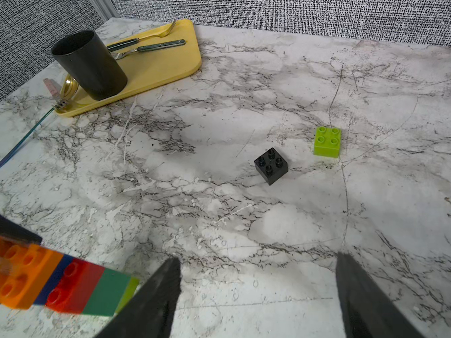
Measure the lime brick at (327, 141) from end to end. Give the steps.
Real span ≈ 3.6 cm
Edge pixels: (326, 156), (328, 128)
Apparent span = sqrt((328 - 326)^2 + (156 - 128)^2) = 28 px
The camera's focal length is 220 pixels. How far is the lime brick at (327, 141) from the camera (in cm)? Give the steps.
Distance from the camera = focal length * real span / apparent span = 220 * 3.6 / 28 = 28.3 cm
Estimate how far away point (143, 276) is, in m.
0.255
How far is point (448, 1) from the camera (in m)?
0.361
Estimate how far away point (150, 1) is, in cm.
63.7
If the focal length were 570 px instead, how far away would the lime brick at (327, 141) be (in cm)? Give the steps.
Distance from the camera = focal length * real span / apparent span = 570 * 3.6 / 28 = 73.3 cm
